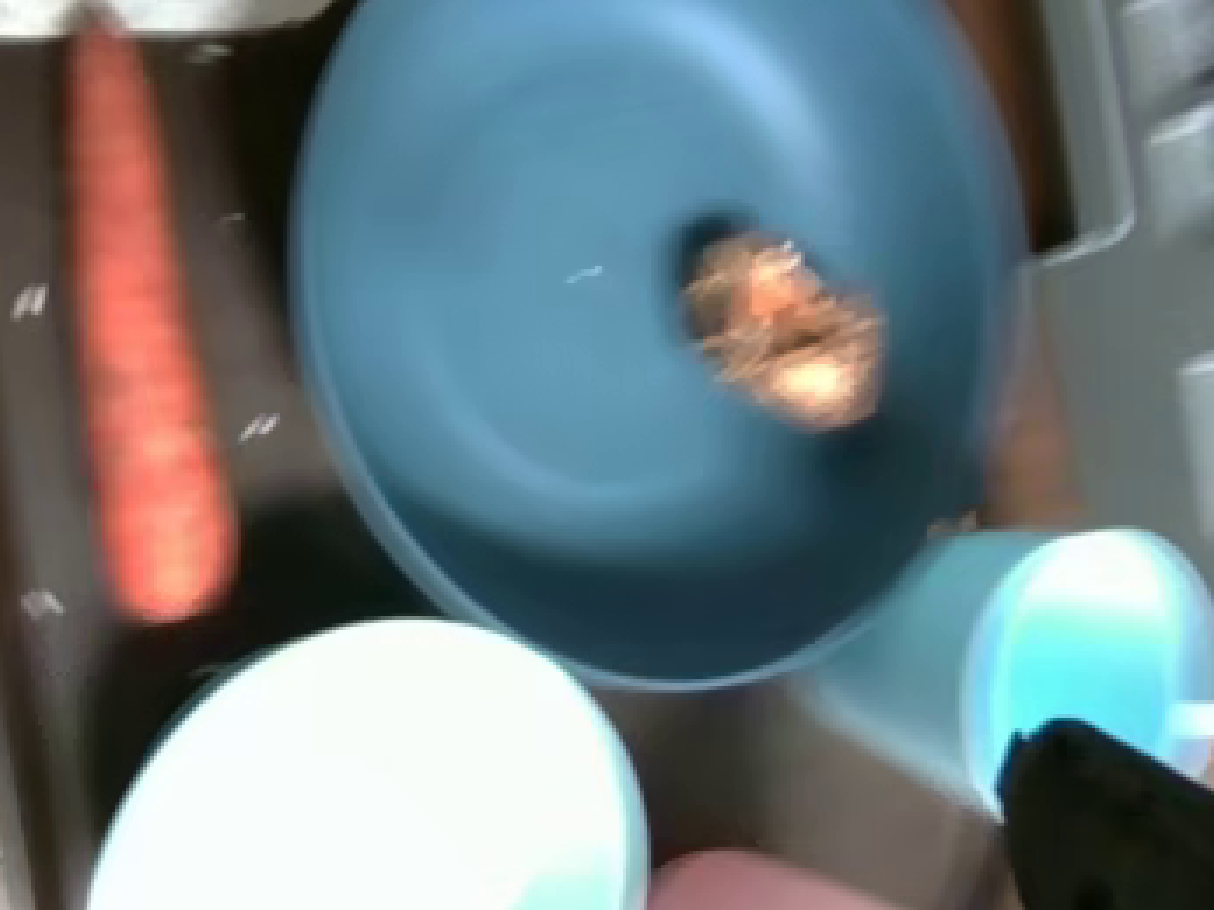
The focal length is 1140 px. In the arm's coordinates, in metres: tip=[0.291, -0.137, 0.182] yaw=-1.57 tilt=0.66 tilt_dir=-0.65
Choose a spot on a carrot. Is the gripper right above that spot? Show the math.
Carrot: at (155, 467)
Going straight down, the gripper lands at: (157, 569)
Offset right in the picture ~ -0.001 m
Offset up in the picture ~ 0.022 m
Picture right, in the arm's axes = (cos(yaw), sin(yaw)) = (cos(-1.57), sin(-1.57)) = (0.001, -1.000)
Picture up, in the arm's axes = (-sin(yaw), cos(yaw)) = (1.000, 0.001)
Move = offset right * picture right + offset up * picture up = -0.001 * (0.001, -1.000) + 0.022 * (1.000, 0.001) = (0.022, 0.001) m
Target = tip + move = (0.291, -0.137) + (0.022, 0.001) = (0.313, -0.136) m
Distance to move = sqrt(0.022**2 + 0.001**2) = 0.022 m
Lined up (within 0.02 m)? 0.022 >= 0.02, so no
